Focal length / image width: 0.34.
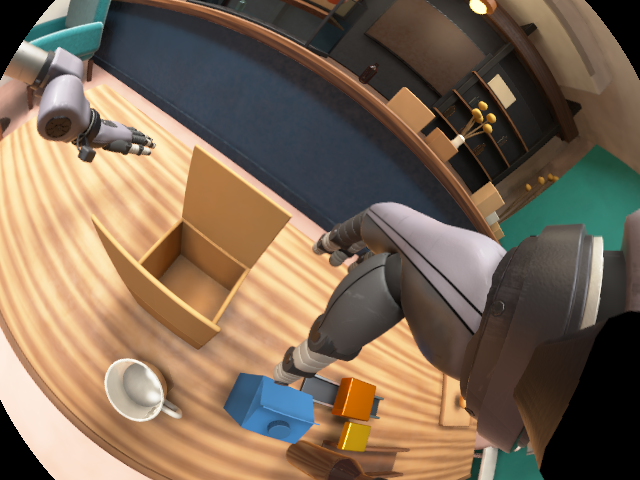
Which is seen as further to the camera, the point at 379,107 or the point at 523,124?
the point at 523,124

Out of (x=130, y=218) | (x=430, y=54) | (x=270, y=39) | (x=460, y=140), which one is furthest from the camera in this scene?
(x=430, y=54)

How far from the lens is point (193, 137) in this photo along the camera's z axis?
161.4 centimetres

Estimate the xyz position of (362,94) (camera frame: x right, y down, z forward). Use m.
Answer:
(0.251, -0.859, 1.056)

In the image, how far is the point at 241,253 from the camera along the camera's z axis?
0.337m

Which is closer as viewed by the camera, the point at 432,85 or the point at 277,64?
the point at 277,64

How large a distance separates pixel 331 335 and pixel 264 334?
0.420 metres

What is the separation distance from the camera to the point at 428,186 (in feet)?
4.688

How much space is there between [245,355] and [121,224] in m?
0.419

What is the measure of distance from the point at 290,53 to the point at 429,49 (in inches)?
72.68

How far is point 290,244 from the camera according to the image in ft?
2.062

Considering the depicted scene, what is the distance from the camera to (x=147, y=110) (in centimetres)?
140.9

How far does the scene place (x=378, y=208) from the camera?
0.112 m

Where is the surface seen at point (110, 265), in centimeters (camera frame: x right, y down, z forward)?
(-44.6, 5.4, 30.2)

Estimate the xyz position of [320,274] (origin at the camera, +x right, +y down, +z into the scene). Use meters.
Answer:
(0.001, 0.102, 0.635)

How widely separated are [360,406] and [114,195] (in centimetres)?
79.7

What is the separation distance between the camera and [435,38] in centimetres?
141.5

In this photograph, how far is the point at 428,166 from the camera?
3.998 ft

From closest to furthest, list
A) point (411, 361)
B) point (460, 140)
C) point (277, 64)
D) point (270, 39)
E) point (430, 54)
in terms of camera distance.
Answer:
point (411, 361) → point (270, 39) → point (277, 64) → point (460, 140) → point (430, 54)

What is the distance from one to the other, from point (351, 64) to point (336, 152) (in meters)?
1.606

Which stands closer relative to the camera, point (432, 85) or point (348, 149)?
point (348, 149)

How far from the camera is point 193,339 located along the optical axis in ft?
0.818

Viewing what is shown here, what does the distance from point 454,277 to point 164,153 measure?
0.749 m
